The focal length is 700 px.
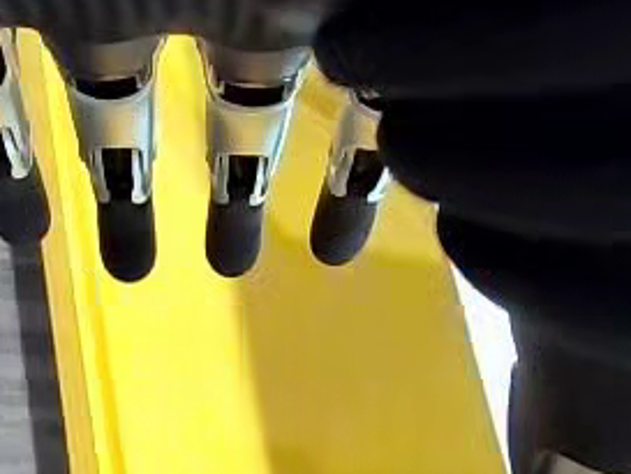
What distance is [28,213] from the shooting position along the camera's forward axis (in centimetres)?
15.4

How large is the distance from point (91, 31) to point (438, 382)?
2.150 feet

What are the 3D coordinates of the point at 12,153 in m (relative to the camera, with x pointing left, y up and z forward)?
(0.060, 0.016, 0.140)

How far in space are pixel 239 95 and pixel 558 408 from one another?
74 millimetres

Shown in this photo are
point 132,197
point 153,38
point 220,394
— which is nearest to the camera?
point 153,38

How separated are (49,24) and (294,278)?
21.72 inches

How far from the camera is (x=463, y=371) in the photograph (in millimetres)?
733

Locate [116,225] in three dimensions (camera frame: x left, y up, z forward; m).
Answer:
(0.048, 0.003, 0.166)

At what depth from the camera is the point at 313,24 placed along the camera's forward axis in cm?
7.6

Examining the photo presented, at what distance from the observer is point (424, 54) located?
2.47 inches

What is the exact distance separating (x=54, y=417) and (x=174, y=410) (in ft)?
0.697

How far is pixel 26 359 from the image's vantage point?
2.133 feet

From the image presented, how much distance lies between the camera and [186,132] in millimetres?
624

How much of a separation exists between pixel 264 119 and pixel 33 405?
0.593 m

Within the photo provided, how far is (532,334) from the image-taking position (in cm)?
7.4

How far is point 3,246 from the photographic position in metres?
0.687

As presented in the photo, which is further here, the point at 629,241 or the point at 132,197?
the point at 132,197

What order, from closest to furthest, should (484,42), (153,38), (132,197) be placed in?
(484,42), (153,38), (132,197)

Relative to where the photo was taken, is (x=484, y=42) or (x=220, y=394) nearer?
(x=484, y=42)

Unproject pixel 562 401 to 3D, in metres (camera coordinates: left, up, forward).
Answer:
(-0.026, -0.018, 0.076)

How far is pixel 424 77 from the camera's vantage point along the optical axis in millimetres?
64

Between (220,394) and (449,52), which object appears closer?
(449,52)
